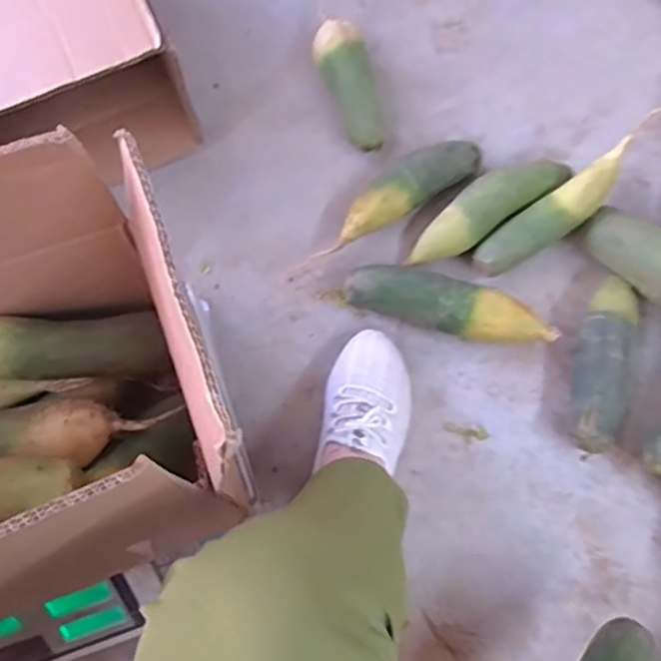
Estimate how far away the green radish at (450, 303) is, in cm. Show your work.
Edges: (345, 279), (559, 334)
True span ≈ 24.2 cm
Span in the image = sqrt((559 - 345)^2 + (334 - 279)^2) = 221 px
Focal length ≈ 680 px
Depth = focal length * true span / span in the image = 680 * 24.2 / 221 = 74.5 cm
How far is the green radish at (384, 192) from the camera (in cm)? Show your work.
Edges: (310, 257), (480, 153)
True span ≈ 23.2 cm
Span in the image = sqrt((480 - 310)^2 + (257 - 153)^2) = 199 px
Depth = focal length * true span / span in the image = 680 * 23.2 / 199 = 79.3 cm
